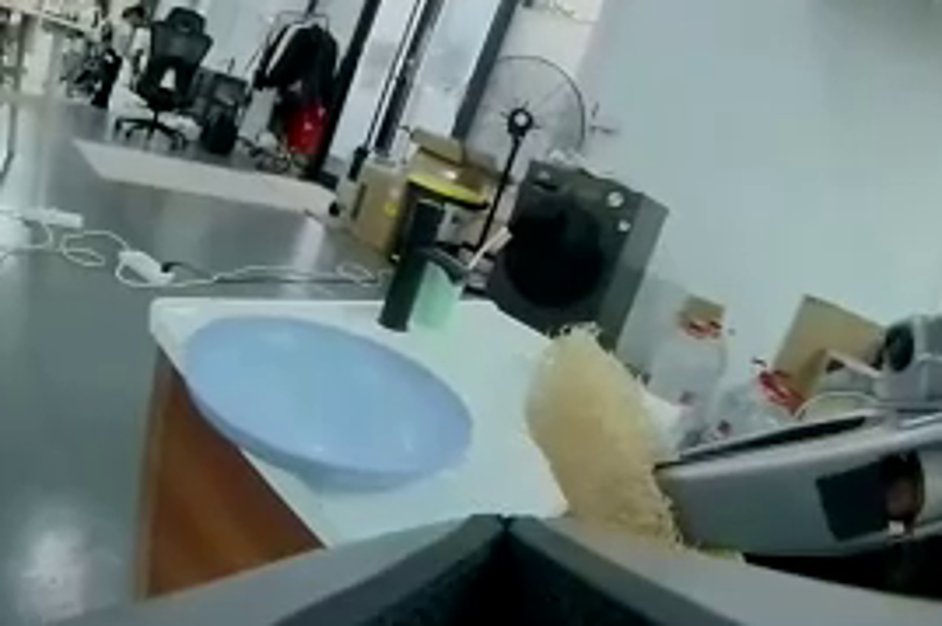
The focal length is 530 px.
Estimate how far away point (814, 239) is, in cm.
248.7
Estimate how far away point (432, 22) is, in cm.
423.3
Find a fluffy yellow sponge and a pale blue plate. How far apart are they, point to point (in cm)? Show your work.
Fluffy yellow sponge: pixel (597, 435), depth ≈ 15.4 cm
Pale blue plate: pixel (309, 400), depth ≈ 44.6 cm
Gap across the image ≈ 20.5 cm
Depth gap = 44.6 - 15.4 = 29.2 cm
Distance = √(gap across the image² + depth gap²) = √(20.5² + 29.2²) = 35.7 cm
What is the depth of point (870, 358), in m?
2.226
